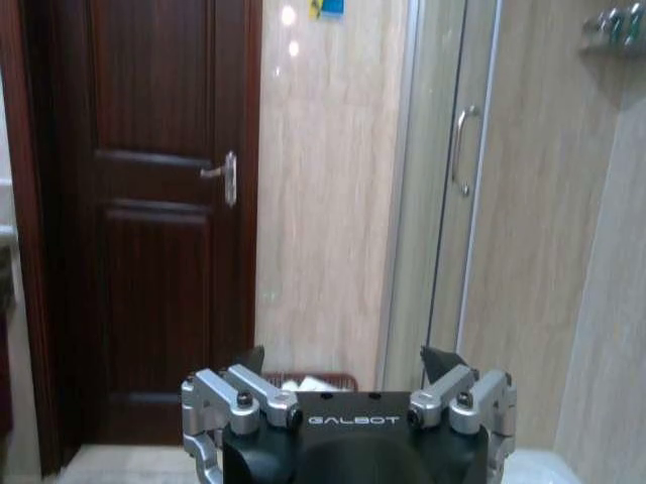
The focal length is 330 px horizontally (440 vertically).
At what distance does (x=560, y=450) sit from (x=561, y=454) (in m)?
0.013

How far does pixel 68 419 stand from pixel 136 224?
0.697 meters

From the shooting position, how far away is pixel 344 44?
1.177 meters

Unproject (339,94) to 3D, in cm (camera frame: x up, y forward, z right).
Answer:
(42.4, 120.2, 4.6)

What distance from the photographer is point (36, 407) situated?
1.259 metres

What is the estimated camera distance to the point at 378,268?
1.328 meters

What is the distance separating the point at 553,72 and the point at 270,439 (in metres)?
1.532

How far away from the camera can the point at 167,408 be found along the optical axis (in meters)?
1.466

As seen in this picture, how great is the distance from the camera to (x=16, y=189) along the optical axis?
3.684ft

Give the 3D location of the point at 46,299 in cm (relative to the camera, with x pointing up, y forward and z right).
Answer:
(-14.7, 121.1, -105.2)

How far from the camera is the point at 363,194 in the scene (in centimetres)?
127.1

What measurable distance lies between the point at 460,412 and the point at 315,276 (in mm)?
1180

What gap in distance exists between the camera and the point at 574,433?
1433mm

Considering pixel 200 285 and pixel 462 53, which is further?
pixel 200 285

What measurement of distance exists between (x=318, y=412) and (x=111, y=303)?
1.510 meters

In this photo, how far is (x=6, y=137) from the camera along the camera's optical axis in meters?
1.125

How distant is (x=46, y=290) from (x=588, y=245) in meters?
2.158

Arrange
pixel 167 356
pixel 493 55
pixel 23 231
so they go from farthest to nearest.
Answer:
pixel 167 356, pixel 23 231, pixel 493 55

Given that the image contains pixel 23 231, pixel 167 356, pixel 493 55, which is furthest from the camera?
pixel 167 356

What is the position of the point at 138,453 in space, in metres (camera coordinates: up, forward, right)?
(-0.698, 1.463, -0.853)

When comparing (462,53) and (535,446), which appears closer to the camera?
(462,53)

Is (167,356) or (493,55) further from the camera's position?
(167,356)

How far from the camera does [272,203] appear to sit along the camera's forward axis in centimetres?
124.4
